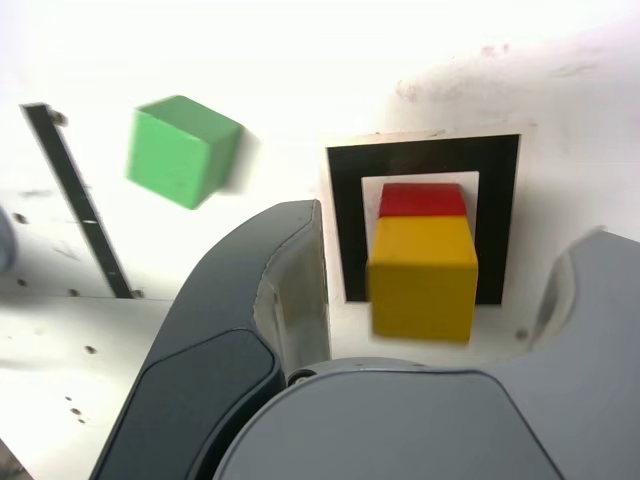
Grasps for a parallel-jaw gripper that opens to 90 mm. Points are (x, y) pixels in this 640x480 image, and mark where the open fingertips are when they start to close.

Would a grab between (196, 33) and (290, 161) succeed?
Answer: No

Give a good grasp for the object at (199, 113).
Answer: [[124, 106], [263, 184]]

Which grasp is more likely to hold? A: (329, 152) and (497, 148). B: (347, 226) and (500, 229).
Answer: B

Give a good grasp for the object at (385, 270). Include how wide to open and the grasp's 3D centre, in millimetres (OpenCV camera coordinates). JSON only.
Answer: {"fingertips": [[350, 257], [492, 266]], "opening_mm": 64, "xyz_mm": [47, 10, 180]}

